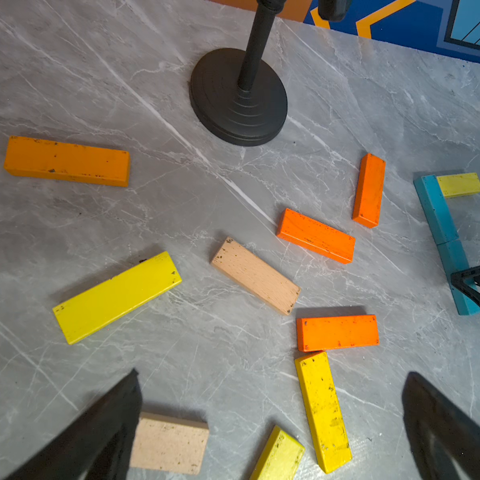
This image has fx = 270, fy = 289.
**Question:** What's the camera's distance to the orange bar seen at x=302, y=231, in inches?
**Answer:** 11.4 inches

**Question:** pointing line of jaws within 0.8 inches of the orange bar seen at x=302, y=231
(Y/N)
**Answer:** N

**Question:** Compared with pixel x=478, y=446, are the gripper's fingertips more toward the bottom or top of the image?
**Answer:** Top

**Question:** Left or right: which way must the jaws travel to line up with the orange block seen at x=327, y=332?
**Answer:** Right

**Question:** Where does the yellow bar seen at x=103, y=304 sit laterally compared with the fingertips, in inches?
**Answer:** Left 5.3 inches

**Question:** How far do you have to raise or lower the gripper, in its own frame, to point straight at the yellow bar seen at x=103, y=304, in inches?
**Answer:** Down 2.1 inches

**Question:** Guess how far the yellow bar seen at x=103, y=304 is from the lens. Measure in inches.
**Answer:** 8.3 inches

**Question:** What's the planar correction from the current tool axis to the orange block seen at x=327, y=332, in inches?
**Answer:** Right 2.1 inches, down 4.6 inches

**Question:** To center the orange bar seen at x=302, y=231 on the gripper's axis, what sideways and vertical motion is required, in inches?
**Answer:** Right 1.2 inches, down 1.5 inches

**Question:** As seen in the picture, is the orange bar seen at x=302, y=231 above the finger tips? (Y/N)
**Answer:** Y

